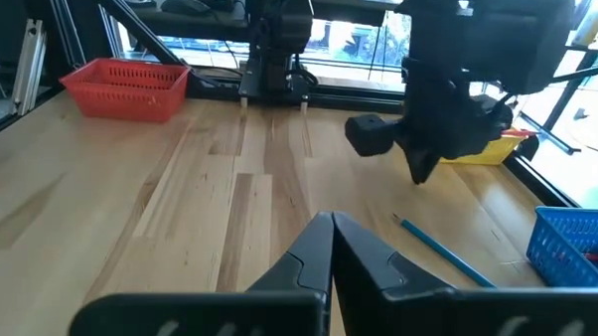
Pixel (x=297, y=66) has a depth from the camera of 59.5 cm.
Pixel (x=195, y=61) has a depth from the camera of 68.2 cm.
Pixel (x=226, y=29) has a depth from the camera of 85.9 cm.
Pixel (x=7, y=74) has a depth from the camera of 53.2 cm.
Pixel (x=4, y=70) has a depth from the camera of 53.7 cm.
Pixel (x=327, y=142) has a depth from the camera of 49.1 cm.
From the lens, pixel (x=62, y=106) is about 49.3 cm away.
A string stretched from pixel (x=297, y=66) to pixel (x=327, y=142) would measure 18.7 cm.
